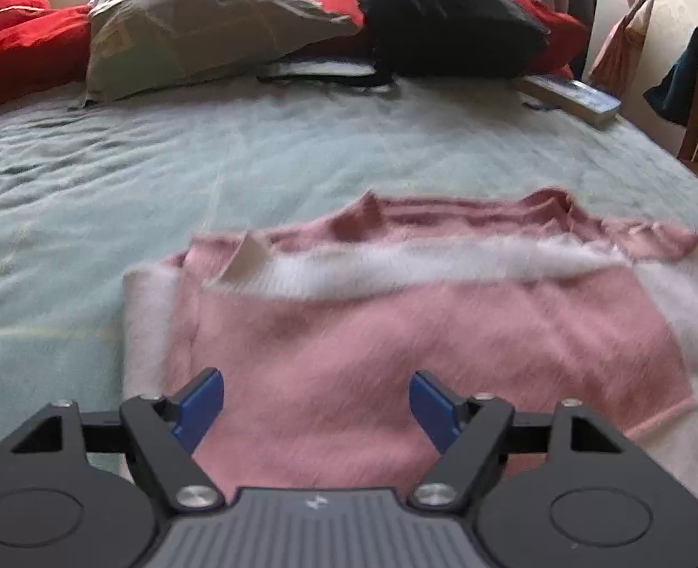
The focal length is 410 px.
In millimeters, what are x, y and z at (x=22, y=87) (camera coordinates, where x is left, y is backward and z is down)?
(616, -525, -380)

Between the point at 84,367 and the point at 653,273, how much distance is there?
39.4cm

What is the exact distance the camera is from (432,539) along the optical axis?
51 millimetres

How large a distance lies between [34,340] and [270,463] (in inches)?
6.27

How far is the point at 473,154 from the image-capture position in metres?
0.41

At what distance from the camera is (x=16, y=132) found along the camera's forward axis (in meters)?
0.40

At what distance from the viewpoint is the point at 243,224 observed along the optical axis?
0.28m

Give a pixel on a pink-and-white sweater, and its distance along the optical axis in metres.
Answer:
(375, 328), 0.200 metres

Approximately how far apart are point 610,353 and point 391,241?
0.512 ft

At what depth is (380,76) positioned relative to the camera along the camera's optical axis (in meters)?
0.57

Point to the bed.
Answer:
(47, 174)

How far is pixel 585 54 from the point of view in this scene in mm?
1620

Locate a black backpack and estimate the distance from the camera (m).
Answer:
[441,5], 0.523 m

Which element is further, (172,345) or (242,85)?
(242,85)

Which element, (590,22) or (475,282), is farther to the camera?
(590,22)

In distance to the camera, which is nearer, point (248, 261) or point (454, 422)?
point (454, 422)

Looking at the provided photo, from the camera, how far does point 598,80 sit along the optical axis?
1710mm

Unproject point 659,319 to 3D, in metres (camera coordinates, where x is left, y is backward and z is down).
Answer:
(-0.218, -0.223, 0.025)

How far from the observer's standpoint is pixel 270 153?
37.1 centimetres

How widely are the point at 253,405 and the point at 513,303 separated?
0.15 metres
